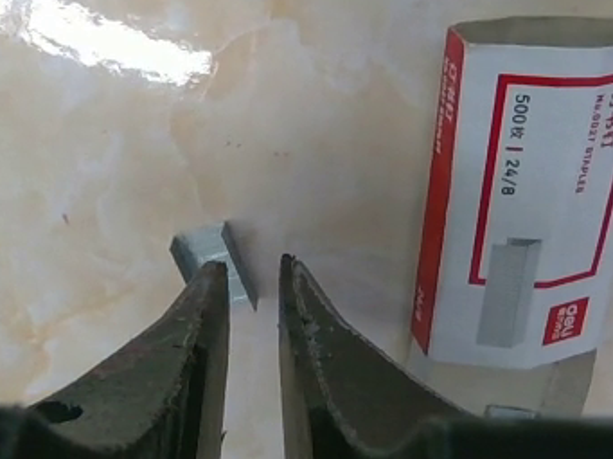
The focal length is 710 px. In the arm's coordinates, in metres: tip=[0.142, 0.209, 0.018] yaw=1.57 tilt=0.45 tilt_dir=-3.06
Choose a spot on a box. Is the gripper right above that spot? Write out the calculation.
Box: at (549, 101)
Going straight down, the gripper lands at: (256, 250)
Error right in the image ≈ 0.050 m
Error up in the image ≈ 0.044 m
Image right, in the arm's axes = (cos(yaw), sin(yaw)) = (cos(1.57), sin(1.57)) = (0.001, 1.000)
Image up, in the arm's axes = (-sin(yaw), cos(yaw)) = (-1.000, 0.001)
Move = error right * image right + error up * image up = 0.050 * (0.001, 1.000) + 0.044 * (-1.000, 0.001) = (-0.044, 0.050) m
Goal = tip + move = (0.142, 0.209) + (-0.044, 0.050) = (0.098, 0.259) m
Length of the move = sqrt((-0.044)^2 + 0.050^2) = 0.067 m
Lined up (within 0.02 m)? 0.067 >= 0.02, so no
